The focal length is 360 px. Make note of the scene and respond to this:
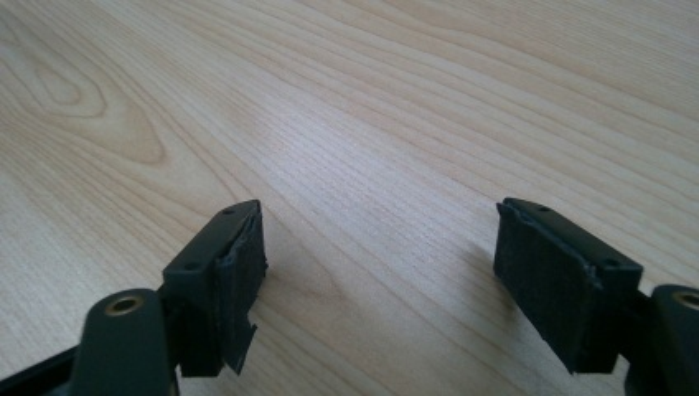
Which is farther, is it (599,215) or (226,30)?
(226,30)

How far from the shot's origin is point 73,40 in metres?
0.160

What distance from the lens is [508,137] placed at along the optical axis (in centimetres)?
12.9

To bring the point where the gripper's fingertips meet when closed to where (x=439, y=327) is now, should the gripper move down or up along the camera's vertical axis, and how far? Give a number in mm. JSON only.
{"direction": "down", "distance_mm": 28}

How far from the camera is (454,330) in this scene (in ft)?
0.311

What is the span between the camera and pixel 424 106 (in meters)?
0.137

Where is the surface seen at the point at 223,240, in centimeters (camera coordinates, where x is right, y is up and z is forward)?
(-2.5, -0.8, 7.1)

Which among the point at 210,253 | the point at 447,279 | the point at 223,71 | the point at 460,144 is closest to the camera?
the point at 210,253

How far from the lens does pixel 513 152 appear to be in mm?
126

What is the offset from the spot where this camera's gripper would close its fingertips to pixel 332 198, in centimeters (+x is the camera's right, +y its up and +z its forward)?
(-1.4, 0.6, 0.4)

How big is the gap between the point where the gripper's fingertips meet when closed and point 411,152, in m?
0.029

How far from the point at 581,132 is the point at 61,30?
0.743 ft

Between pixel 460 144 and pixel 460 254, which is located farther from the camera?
pixel 460 144

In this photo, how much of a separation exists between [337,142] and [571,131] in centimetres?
8.6

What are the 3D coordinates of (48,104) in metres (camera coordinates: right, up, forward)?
(-0.118, 0.036, 0.140)

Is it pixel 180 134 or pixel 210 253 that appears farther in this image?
pixel 180 134

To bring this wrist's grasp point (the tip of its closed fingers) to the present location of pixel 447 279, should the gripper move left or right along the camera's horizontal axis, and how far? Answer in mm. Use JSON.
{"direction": "right", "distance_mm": 19}

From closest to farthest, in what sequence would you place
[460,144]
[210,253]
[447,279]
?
[210,253], [447,279], [460,144]

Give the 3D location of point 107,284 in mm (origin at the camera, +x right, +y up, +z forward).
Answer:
(-70, -25, 103)

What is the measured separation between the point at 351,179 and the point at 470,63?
0.077 meters

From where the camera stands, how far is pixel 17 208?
0.382 feet

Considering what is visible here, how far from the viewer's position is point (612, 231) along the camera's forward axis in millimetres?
110

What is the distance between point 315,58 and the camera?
0.498 feet

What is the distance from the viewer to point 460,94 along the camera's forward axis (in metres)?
0.141

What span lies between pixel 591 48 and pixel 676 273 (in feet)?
0.335
